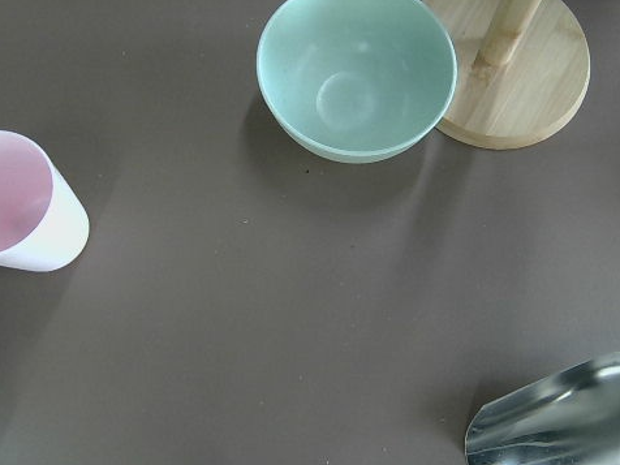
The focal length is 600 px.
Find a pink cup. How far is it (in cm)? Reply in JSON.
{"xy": [7, 211], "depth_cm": 40.6}
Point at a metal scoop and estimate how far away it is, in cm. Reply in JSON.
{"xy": [612, 436], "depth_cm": 37.3}
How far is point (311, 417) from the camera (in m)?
0.394
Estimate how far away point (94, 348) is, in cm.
39.8
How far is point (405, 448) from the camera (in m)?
0.392
